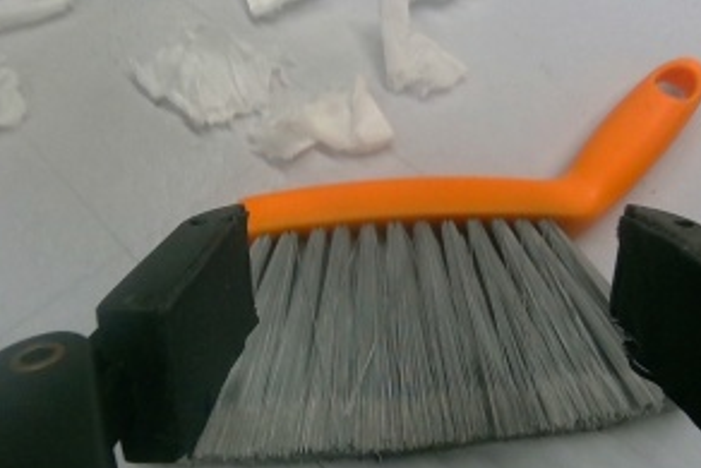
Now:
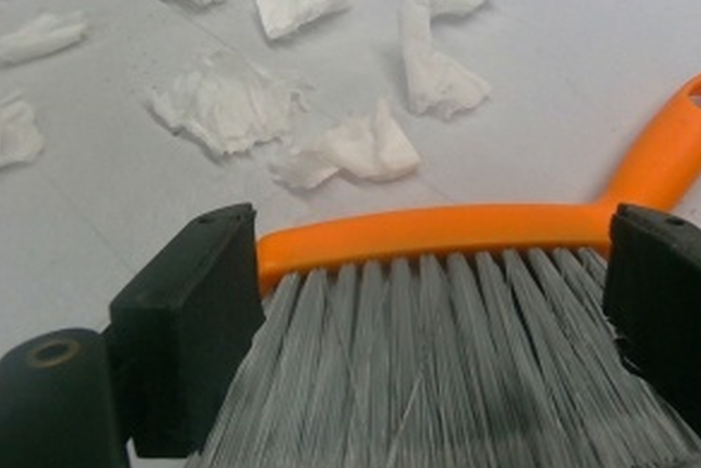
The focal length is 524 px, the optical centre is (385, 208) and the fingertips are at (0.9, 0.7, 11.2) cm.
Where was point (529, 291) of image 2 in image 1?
[490, 259]
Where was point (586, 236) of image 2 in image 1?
[549, 209]
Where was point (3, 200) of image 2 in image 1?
out of view
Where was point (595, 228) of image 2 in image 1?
[558, 202]
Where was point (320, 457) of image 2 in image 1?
[283, 404]
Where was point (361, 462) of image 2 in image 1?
[322, 409]
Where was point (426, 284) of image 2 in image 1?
[392, 249]
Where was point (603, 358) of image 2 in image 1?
[556, 322]
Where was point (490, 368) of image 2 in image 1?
[449, 330]
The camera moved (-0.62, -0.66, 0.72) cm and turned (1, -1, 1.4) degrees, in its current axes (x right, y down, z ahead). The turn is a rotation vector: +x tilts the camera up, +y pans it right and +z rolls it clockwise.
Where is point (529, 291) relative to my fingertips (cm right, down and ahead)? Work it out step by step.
Match in image 1: (490, 259)
Lens distortion: small
Without the rotation = (490, 259) rotated by (-1, 1, -1.4) degrees = (501, 266)
Parallax in x = 501 - 529 = -28 px
Pixels from centre = 501 - 385 = 116 px
Depth = (focal length × move right - pixels from centre × move ahead) / parallax = (524 × (-0.62) - 116 × 0.72) / (-28) = (-324.88 - 83.52) / (-28) = -408.4 / (-28) = 14.6 cm
Right of the camera = (x - centre x) × depth / focal length = (529 - 385) × 14.6 / 524 = 4.0 cm
Down from the camera = (y - centre y) × depth / focal length = (291 - 208) × 14.6 / 524 = 2.3 cm
From the fingertips = (right, down, depth) - fingertips = (4.0, 2.3, 14.6) - (0.9, 0.7, 11.2) = (3.1, 1.6, 3.4) cm
Between the fingers? no
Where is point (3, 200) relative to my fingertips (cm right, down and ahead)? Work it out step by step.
Match in image 1: out of view, so can't triangulate
Depth ≈ 17.7 cm
Right of the camera ≈ -13.1 cm
Down from the camera ≈ -0.3 cm
From the fingertips = (right, down, depth) - fingertips = (-13.1, -0.3, 17.7) - (0.9, 0.7, 11.2) = (-14.0, -1.0, 6.5) cm
Between the fingers? no
